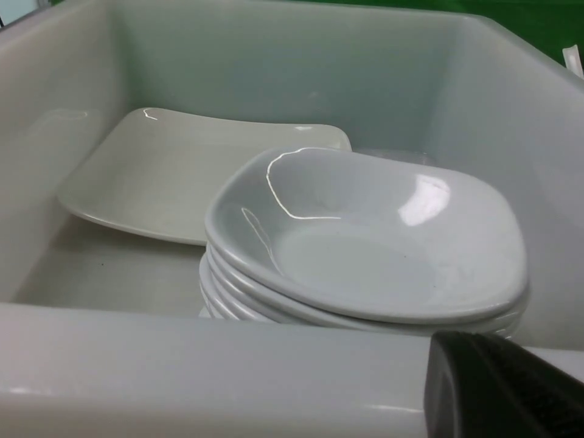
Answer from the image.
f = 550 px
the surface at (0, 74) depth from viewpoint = 36.2 centimetres
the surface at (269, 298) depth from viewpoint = 20.3 centimetres
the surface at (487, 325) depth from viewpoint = 19.1 centimetres
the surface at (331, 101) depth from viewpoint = 61.1 centimetres
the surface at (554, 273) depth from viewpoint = 35.9 centimetres
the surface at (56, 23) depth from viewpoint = 44.1 centimetres
